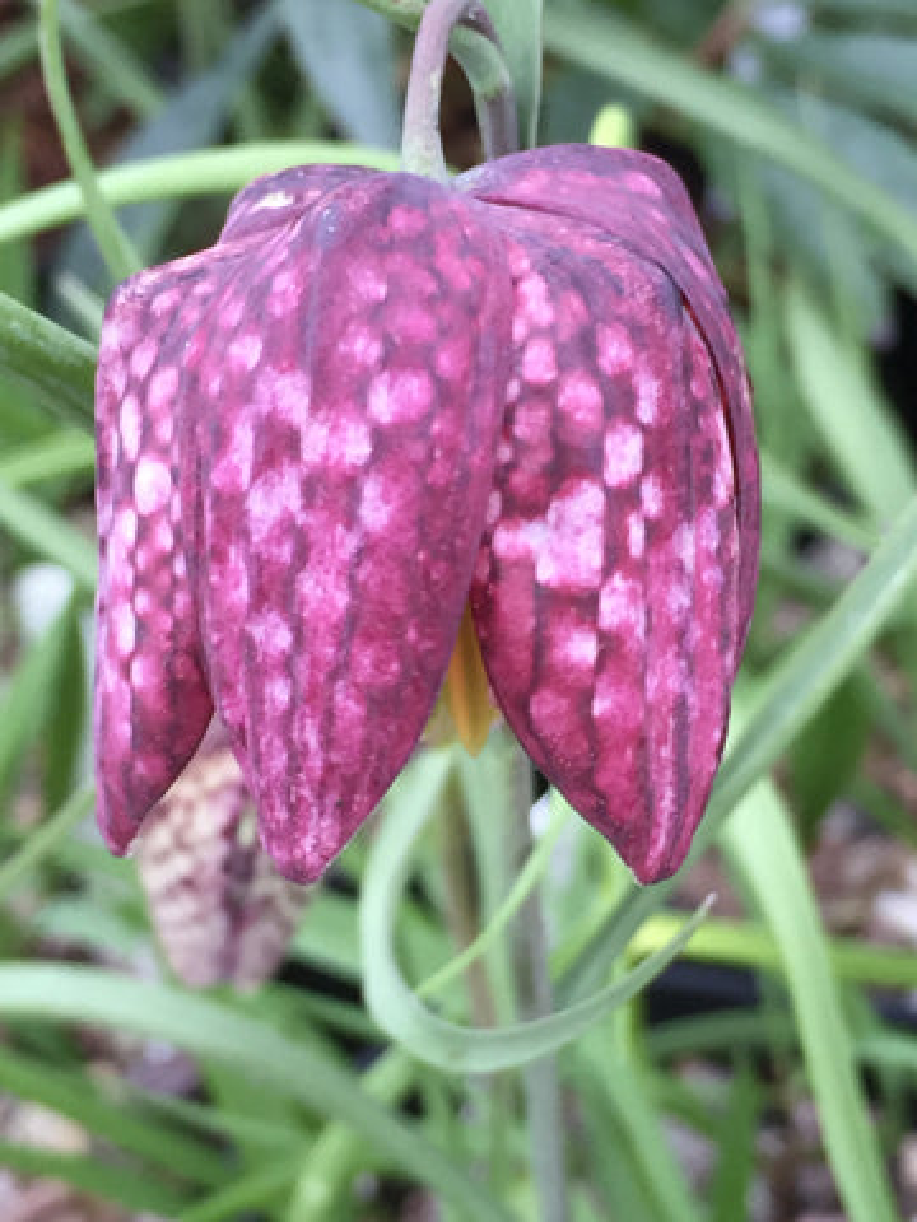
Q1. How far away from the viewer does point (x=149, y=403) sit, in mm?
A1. Close to 135 mm.

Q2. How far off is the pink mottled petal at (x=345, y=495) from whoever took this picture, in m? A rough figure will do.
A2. Approximately 0.13 m.

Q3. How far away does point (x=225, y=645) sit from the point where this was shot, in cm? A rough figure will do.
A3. The camera is 13 cm from point (x=225, y=645).

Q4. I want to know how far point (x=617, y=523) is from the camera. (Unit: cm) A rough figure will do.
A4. Roughly 13 cm from the viewpoint.

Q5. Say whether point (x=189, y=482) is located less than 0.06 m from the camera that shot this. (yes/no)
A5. No.

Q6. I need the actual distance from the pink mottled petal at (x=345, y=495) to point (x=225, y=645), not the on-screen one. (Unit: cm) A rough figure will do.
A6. Best guess: 1 cm.

